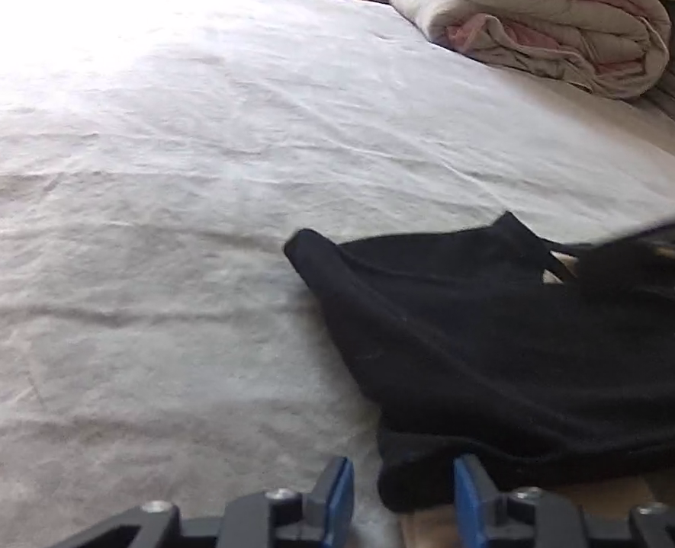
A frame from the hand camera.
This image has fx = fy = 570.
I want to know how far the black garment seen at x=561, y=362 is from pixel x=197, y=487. 15.8 cm
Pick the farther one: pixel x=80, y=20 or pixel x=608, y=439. Pixel x=80, y=20
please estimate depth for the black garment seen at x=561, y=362 22.9 cm
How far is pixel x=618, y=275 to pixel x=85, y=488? 17.8 cm
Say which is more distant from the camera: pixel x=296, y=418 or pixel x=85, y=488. Pixel x=296, y=418
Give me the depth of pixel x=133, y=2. 80.6 cm
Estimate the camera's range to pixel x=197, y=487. 15.5 cm
